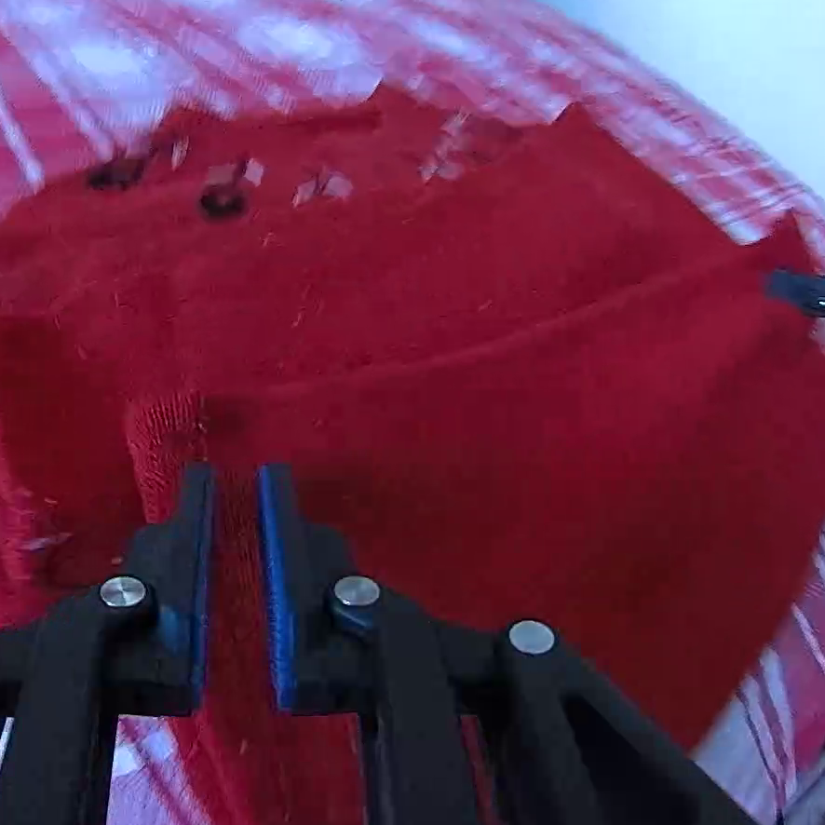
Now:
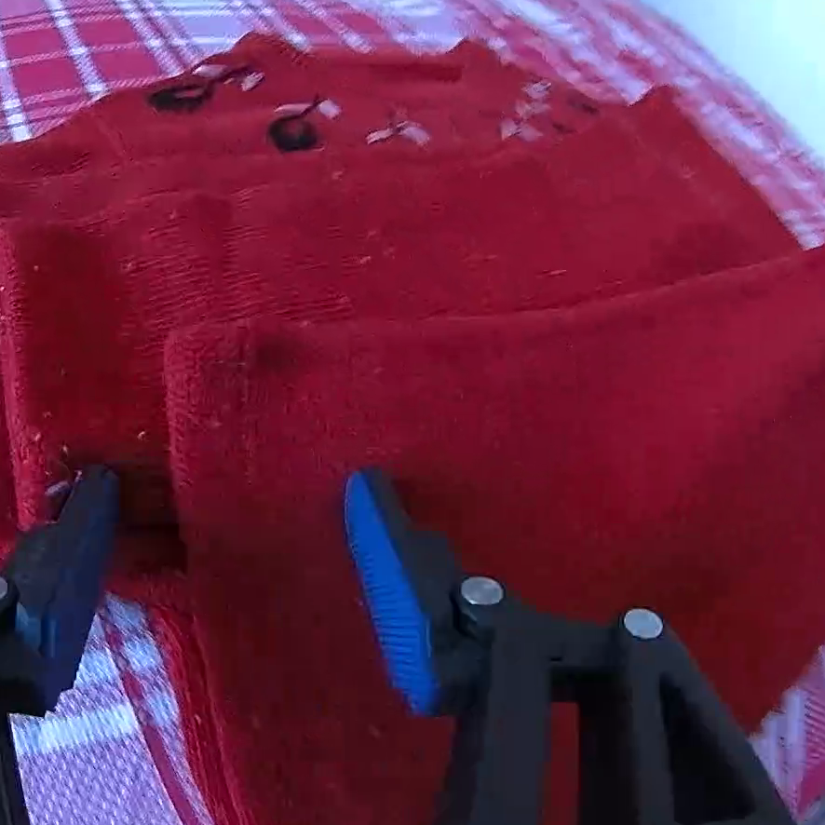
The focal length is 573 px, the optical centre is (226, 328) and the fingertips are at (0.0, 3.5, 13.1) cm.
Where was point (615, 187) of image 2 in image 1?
[533, 213]
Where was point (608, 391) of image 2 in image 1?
[532, 414]
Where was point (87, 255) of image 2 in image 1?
[45, 345]
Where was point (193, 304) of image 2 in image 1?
[147, 378]
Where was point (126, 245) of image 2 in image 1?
[79, 330]
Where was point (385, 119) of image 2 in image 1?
[309, 176]
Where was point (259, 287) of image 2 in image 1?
[205, 354]
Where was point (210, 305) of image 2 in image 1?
[163, 377]
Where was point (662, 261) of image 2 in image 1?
[584, 280]
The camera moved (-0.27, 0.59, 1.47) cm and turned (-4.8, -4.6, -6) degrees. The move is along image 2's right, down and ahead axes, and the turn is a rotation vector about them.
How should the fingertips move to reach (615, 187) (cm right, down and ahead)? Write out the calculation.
Same point in image 1: (533, 213)
Lens distortion: too large to triangulate
Depth ≈ 21.7 cm
Right of the camera ≈ 18.2 cm
Down from the camera ≈ -6.6 cm
Offset = (right, down, depth) - fingertips = (18.2, -6.6, 21.7) - (0.0, 3.5, 13.1) = (18.2, -10.1, 8.6) cm
Between the fingers? no
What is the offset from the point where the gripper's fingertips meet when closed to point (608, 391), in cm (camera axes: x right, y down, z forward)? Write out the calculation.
Same point in image 1: (532, 414)
Lens distortion: too large to triangulate
Depth ≈ 14.6 cm
Right of the camera ≈ 11.7 cm
Down from the camera ≈ 1.9 cm
Offset = (right, down, depth) - fingertips = (11.7, 1.9, 14.6) - (0.0, 3.5, 13.1) = (11.7, -1.6, 1.5) cm
Between the fingers? no
